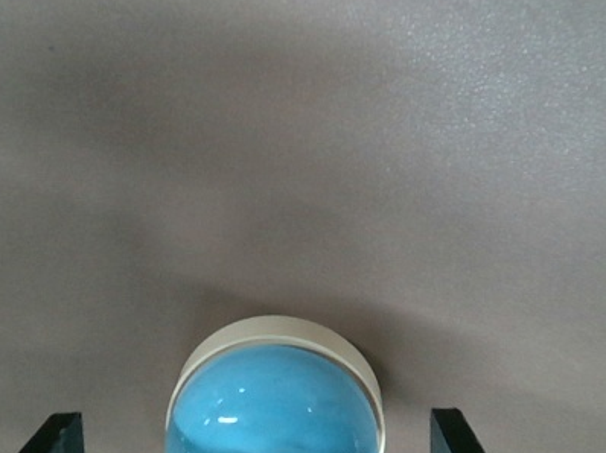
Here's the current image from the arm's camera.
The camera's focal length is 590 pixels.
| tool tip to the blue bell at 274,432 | 2.3 centimeters |
